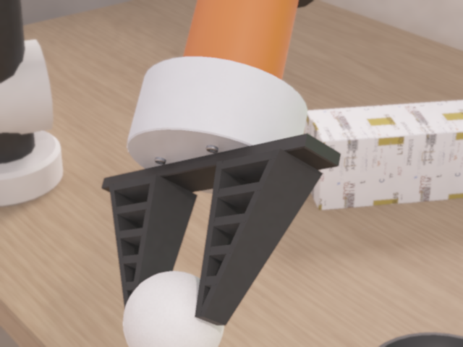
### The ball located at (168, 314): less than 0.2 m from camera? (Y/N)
N

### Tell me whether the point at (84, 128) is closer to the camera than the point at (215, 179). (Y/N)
N

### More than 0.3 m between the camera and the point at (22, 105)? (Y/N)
Y

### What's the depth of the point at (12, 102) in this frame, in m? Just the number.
0.833

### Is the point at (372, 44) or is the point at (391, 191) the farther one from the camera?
point at (372, 44)

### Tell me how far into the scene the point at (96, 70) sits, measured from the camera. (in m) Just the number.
1.163

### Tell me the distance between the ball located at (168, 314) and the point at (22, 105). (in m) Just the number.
0.530

